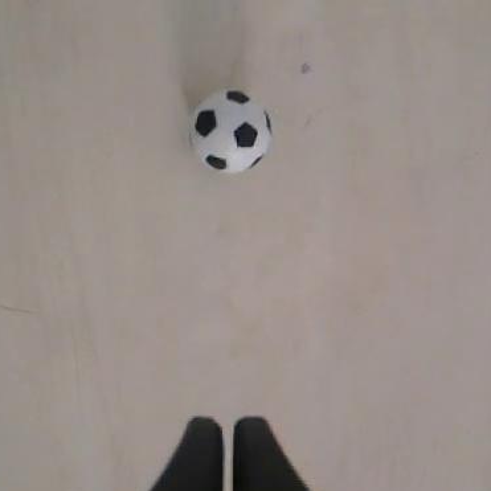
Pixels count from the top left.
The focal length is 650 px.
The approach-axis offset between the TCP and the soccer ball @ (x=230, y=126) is 16.9 cm.
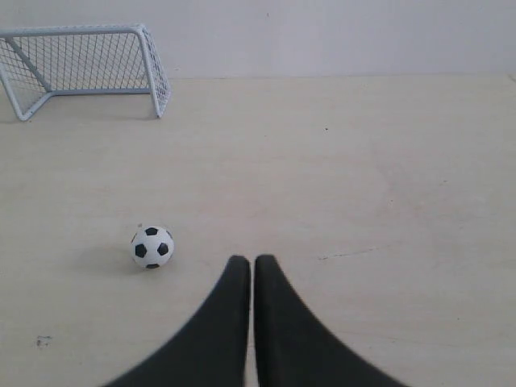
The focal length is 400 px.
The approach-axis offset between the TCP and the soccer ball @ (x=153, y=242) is 18.7 cm.
